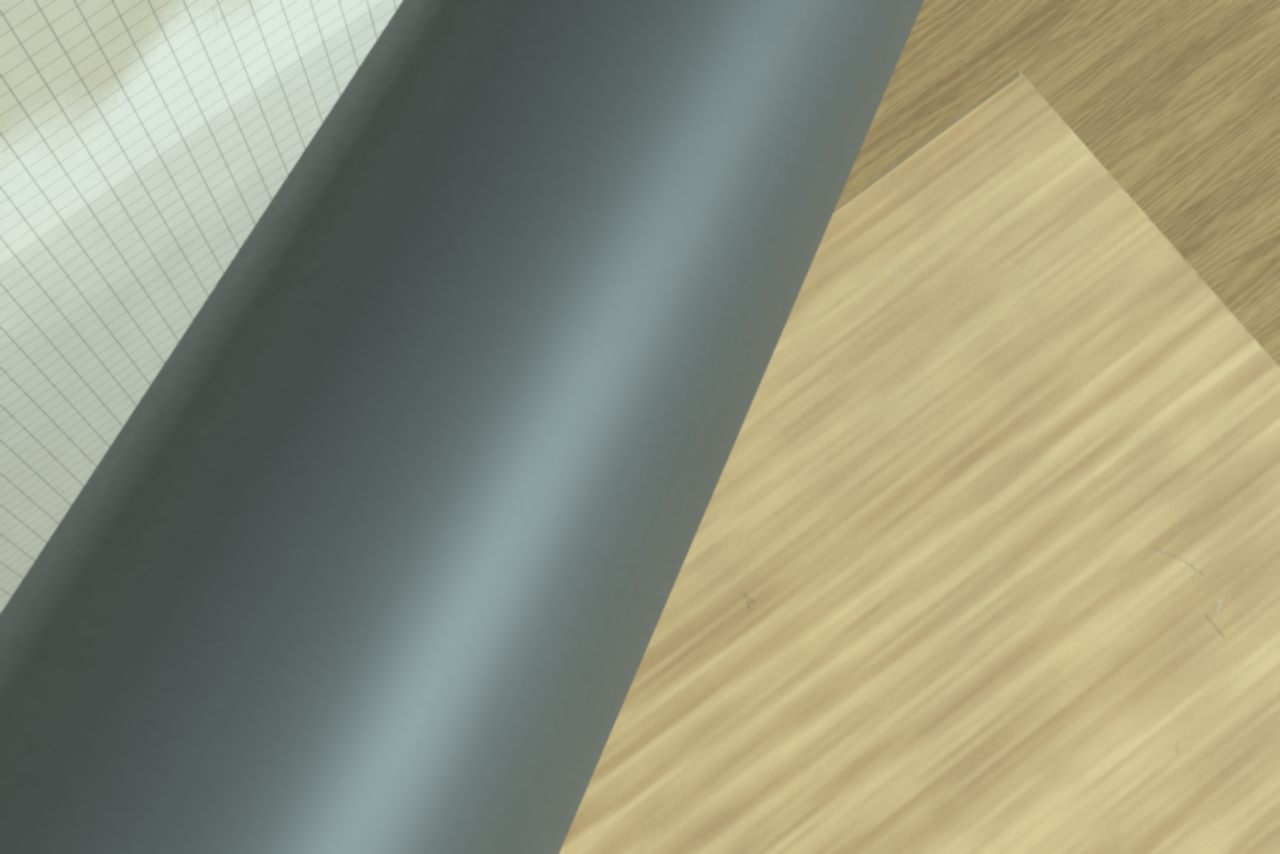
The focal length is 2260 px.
* **the surface at (x=826, y=577) to the surface at (x=758, y=771) straight line:** 5.8 cm
* **the surface at (x=562, y=317) to the surface at (x=161, y=761) straight line:** 5.6 cm
* **the surface at (x=880, y=133) to the surface at (x=265, y=823) straight line:** 133.9 cm
* **extra depth of the surface at (x=758, y=771) over the surface at (x=261, y=790):** 46.2 cm
